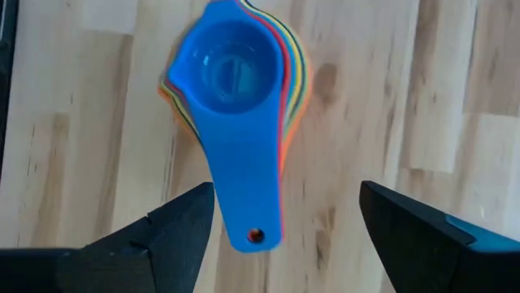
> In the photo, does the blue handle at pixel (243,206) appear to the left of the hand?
yes
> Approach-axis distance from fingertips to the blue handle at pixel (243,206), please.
1.1 inches
